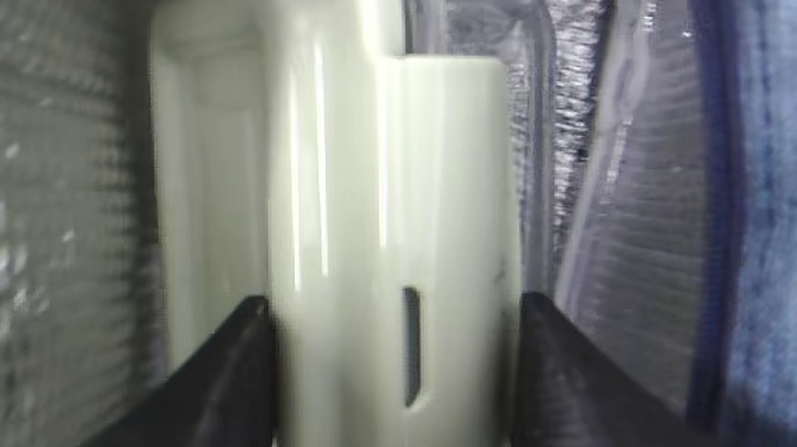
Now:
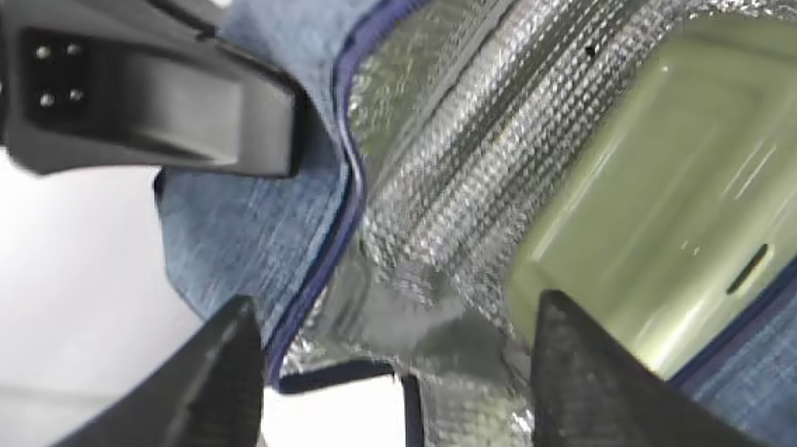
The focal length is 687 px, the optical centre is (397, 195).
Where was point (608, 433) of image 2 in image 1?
on the gripper
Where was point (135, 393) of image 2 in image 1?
on the gripper
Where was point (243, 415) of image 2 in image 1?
on the gripper
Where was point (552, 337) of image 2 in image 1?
on the gripper
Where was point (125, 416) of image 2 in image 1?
on the gripper
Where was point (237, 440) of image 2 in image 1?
on the gripper
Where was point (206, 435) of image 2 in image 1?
on the gripper
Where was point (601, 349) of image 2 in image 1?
on the gripper
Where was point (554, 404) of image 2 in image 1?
on the gripper
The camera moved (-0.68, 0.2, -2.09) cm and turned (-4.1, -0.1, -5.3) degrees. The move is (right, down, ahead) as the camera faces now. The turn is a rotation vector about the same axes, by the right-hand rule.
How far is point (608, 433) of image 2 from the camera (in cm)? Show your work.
Match in image 1: it moves with the camera, so can't triangulate
Estimated depth ≈ 8.2 cm
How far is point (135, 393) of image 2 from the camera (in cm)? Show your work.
Match in image 1: it moves with the camera, so can't triangulate
Estimated depth ≈ 8.4 cm
